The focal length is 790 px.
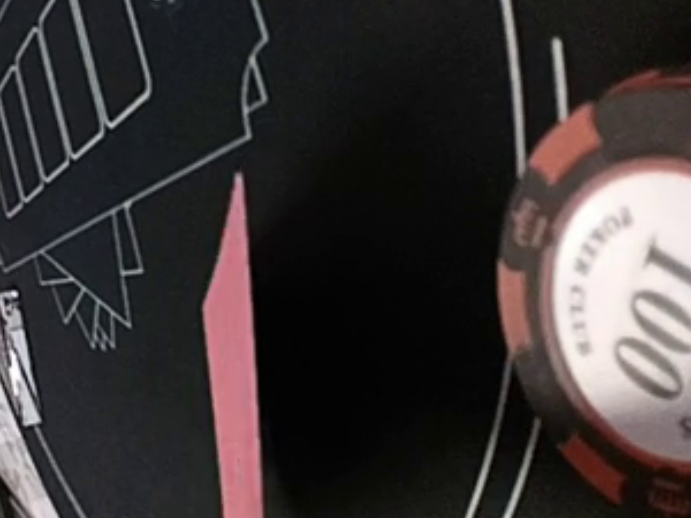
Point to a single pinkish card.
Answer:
(240, 413)

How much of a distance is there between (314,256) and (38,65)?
5.82 inches

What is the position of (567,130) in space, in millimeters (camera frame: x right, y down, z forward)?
(20, -11, 69)

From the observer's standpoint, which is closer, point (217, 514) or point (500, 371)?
point (500, 371)

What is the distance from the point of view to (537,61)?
8.9cm

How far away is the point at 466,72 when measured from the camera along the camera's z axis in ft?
0.32

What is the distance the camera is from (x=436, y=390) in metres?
0.12

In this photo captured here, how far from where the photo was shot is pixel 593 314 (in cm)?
7.1

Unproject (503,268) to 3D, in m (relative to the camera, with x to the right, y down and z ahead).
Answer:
(0.016, 0.001, 0.079)

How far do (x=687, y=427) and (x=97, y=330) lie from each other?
212 mm

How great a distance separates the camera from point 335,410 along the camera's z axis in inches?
5.64

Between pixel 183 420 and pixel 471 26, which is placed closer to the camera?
pixel 471 26

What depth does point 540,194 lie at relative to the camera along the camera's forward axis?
7.3 cm

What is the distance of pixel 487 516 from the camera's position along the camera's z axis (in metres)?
0.12

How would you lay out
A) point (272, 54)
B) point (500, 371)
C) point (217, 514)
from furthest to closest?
point (217, 514) → point (272, 54) → point (500, 371)

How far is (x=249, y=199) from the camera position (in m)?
0.15

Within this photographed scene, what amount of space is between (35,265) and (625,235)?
270 millimetres

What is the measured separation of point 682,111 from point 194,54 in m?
0.11
